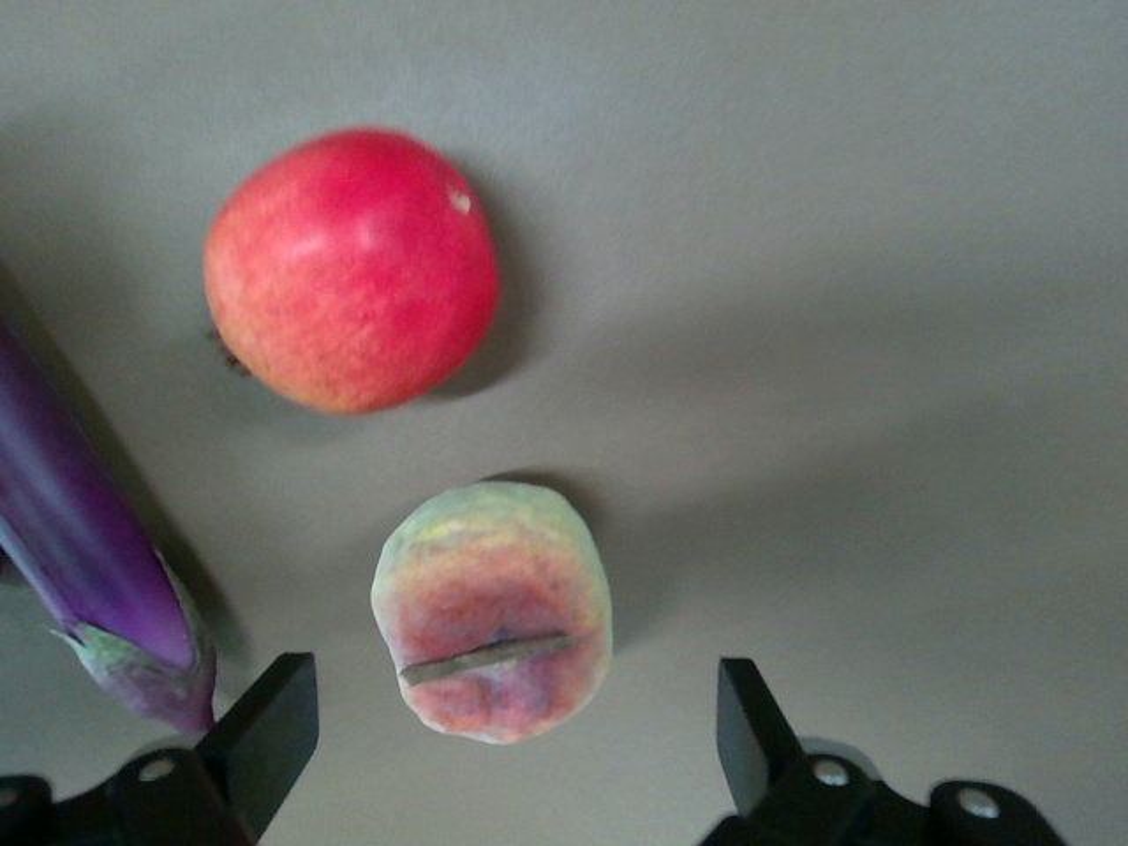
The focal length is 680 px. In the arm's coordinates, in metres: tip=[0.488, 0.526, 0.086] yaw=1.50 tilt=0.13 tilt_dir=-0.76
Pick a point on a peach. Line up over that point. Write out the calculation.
Peach: pixel (490, 598)
Going straight down, the gripper lands at: (535, 624)
Error right in the picture ≈ -0.012 m
Error up in the picture ≈ 0.009 m
Picture right, in the arm's axes = (cos(yaw), sin(yaw)) = (cos(1.50), sin(1.50)) = (0.071, 0.997)
Picture up, in the arm's axes = (-sin(yaw), cos(yaw)) = (-0.997, 0.071)
Move = error right × picture right + error up × picture up = -0.012 × (0.071, 0.997) + 0.009 × (-0.997, 0.071) = (-0.010, -0.011) m
Target = tip + move = (0.488, 0.526) + (-0.010, -0.011) = (0.478, 0.515) m
Length of the move = √((-0.010)² + (-0.011)²) = 0.015 m
Already lined up (within 0.02 m)? 0.015 < 0.02, so yes
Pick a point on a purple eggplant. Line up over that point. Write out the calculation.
Purple eggplant: pixel (73, 536)
Going straight down, the gripper lands at: (535, 624)
Error right in the picture ≈ -0.154 m
Error up in the picture ≈ 0.014 m
Picture right, in the arm's axes = (cos(yaw), sin(yaw)) = (cos(1.50), sin(1.50)) = (0.071, 0.997)
Picture up, in the arm's axes = (-sin(yaw), cos(yaw)) = (-0.997, 0.071)
Move = error right × picture right + error up × picture up = -0.154 × (0.071, 0.997) + 0.014 × (-0.997, 0.071) = (-0.025, -0.153) m
Target = tip + move = (0.488, 0.526) + (-0.025, -0.153) = (0.463, 0.373) m
Length of the move = √((-0.025)² + (-0.153)²) = 0.155 m
Already lined up (within 0.02 m)? 0.155 ≥ 0.02, so no
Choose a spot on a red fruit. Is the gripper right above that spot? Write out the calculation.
Red fruit: pixel (349, 268)
Going straight down, the gripper lands at: (535, 624)
Error right in the picture ≈ -0.040 m
Error up in the picture ≈ 0.096 m
Picture right, in the arm's axes = (cos(yaw), sin(yaw)) = (cos(1.50), sin(1.50)) = (0.071, 0.997)
Picture up, in the arm's axes = (-sin(yaw), cos(yaw)) = (-0.997, 0.071)
Move = error right × picture right + error up × picture up = -0.040 × (0.071, 0.997) + 0.096 × (-0.997, 0.071) = (-0.099, -0.033) m
Target = tip + move = (0.488, 0.526) + (-0.099, -0.033) = (0.389, 0.493) m
Length of the move = √((-0.099)² + (-0.033)²) = 0.104 m
Lined up (within 0.02 m)? 0.104 ≥ 0.02, so no
